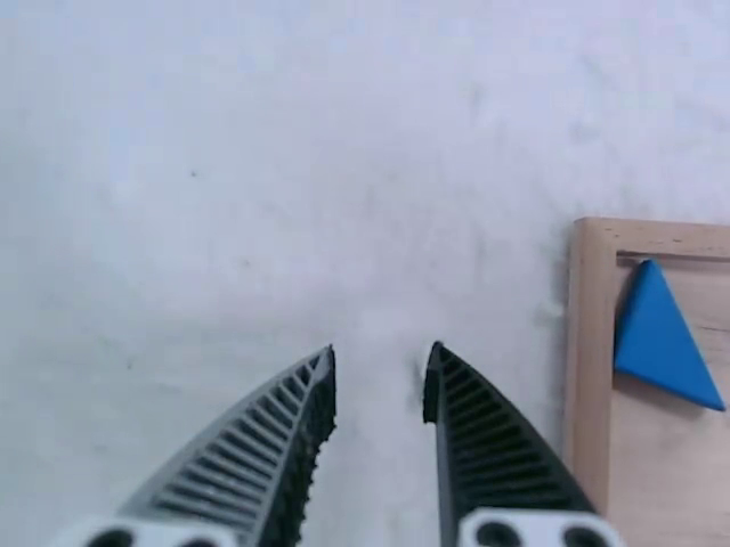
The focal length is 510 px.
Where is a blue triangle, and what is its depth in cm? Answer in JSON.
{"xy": [657, 352], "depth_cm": 14.5}
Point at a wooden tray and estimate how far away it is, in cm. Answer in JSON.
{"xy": [647, 452], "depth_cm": 15.1}
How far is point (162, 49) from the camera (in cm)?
16.3
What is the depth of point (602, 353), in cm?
14.9
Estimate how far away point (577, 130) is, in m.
0.160
